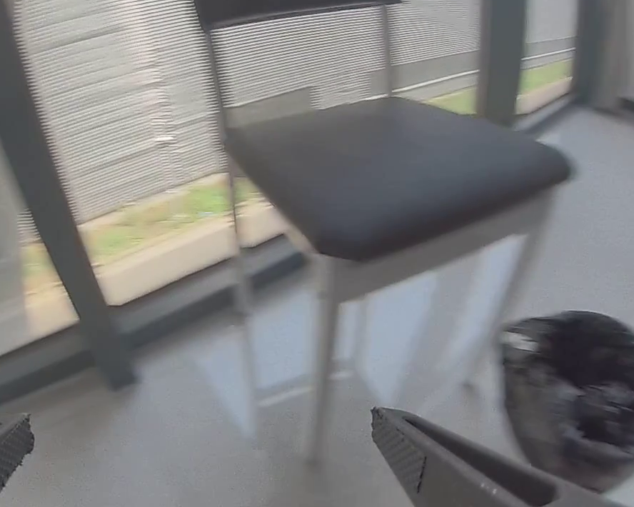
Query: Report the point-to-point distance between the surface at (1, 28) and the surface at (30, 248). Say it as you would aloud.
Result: Forty-three centimetres.
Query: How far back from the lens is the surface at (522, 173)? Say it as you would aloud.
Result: Forty centimetres.
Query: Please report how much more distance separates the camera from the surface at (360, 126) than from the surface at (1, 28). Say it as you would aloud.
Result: Twenty-four centimetres.
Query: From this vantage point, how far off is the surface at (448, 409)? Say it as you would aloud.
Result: Sixty-seven centimetres.
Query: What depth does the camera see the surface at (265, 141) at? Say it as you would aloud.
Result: Forty-eight centimetres.
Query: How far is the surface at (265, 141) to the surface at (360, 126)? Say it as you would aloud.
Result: Fourteen centimetres.
